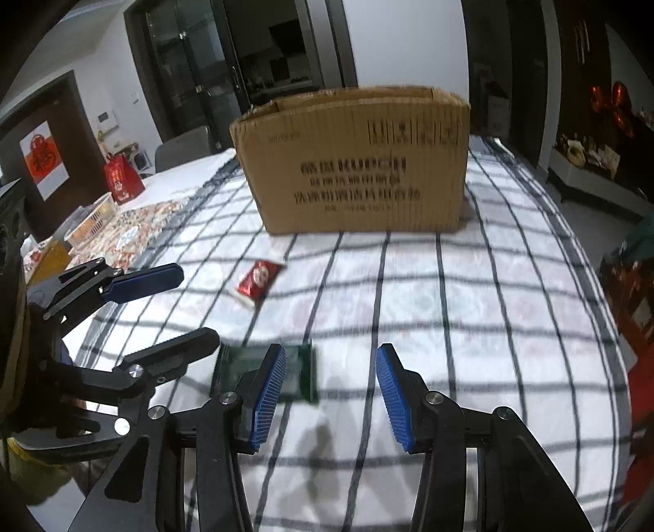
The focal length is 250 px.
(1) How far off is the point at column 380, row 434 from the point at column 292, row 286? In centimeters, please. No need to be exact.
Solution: 16
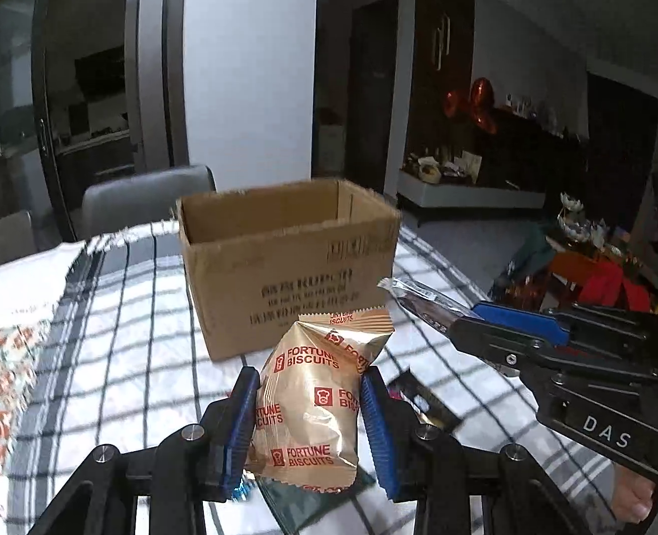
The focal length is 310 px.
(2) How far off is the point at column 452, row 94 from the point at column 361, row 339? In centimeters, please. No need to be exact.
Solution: 283
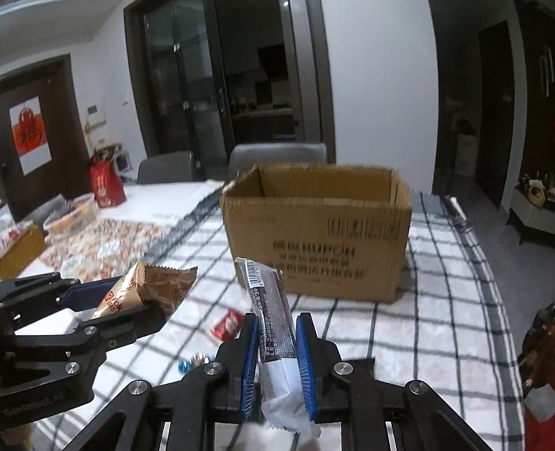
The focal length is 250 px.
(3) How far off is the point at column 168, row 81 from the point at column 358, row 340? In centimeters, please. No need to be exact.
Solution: 215
